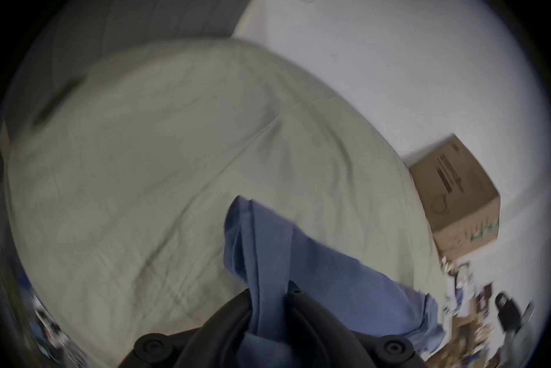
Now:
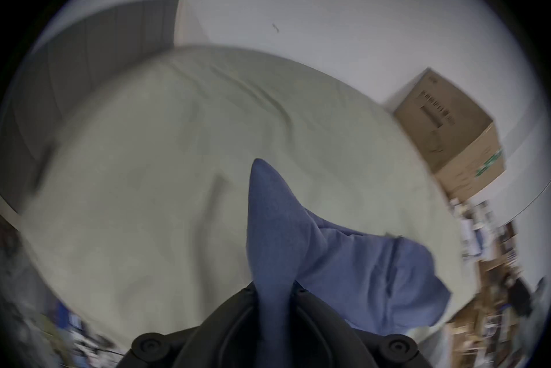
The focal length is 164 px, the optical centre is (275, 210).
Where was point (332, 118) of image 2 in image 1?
[373, 166]
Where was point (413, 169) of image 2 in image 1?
[420, 227]
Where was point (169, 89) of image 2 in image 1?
[234, 76]
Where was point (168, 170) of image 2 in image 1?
[239, 175]
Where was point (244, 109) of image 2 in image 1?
[310, 132]
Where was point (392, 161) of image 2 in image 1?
[409, 217]
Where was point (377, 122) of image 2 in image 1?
[399, 175]
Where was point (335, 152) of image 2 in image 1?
[377, 202]
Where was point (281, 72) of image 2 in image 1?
[332, 102]
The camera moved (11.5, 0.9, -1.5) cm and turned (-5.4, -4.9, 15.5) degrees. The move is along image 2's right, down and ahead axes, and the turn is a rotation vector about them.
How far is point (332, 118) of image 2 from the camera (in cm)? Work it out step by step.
In image 1: (373, 166)
Lens distortion: too large to triangulate
Estimated depth ≈ 39.9 cm
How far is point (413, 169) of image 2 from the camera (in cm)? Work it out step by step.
In image 1: (420, 227)
Lens distortion: too large to triangulate
Estimated depth ≈ 46.0 cm
